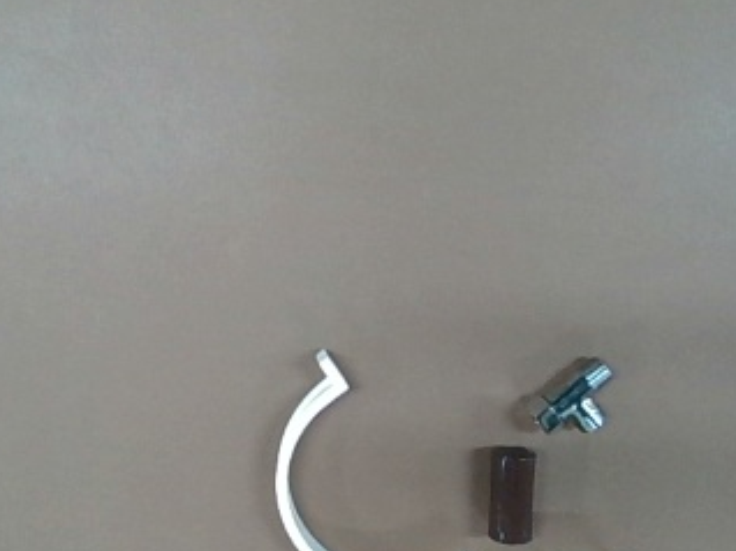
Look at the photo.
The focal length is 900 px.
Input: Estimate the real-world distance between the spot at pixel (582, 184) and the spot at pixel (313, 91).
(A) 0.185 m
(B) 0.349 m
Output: A
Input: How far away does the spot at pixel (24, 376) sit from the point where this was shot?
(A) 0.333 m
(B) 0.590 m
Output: B
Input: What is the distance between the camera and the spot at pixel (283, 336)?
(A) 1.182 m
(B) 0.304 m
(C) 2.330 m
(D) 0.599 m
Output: D
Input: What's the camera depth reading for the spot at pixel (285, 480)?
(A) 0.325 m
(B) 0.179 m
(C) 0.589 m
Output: C
